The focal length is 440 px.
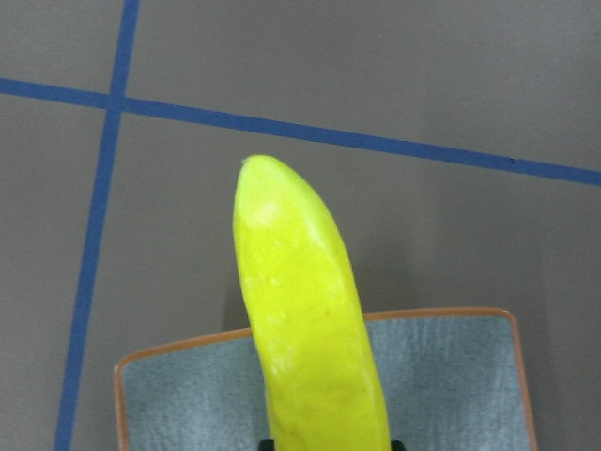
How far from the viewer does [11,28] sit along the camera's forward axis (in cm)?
28.8

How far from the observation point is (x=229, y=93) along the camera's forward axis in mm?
293

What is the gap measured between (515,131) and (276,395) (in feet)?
0.833

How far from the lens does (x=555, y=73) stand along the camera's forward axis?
308 mm

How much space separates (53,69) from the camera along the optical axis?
0.943 ft

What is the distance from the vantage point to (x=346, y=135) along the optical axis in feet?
0.970

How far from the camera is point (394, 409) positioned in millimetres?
228

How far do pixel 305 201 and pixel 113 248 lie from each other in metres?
0.185

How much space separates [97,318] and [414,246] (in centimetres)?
21.2

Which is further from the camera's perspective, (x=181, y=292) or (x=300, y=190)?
(x=181, y=292)

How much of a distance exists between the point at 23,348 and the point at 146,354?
115mm

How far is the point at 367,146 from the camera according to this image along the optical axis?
0.296 meters

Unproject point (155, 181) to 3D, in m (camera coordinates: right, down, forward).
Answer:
(-0.095, -0.030, 0.287)

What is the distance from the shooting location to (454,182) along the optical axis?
0.978 ft

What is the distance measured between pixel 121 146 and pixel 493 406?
270 mm

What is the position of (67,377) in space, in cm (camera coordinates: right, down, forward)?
(-14.8, 9.5, 27.5)

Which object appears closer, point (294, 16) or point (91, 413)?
point (91, 413)

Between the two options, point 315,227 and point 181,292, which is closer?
point 315,227

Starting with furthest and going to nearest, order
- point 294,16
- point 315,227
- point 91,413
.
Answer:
point 294,16
point 91,413
point 315,227

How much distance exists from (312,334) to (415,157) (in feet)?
0.625

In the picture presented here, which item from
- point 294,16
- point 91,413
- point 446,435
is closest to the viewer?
point 446,435

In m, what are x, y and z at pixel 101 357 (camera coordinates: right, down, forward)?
(-0.126, 0.083, 0.277)

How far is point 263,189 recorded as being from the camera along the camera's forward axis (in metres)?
0.149
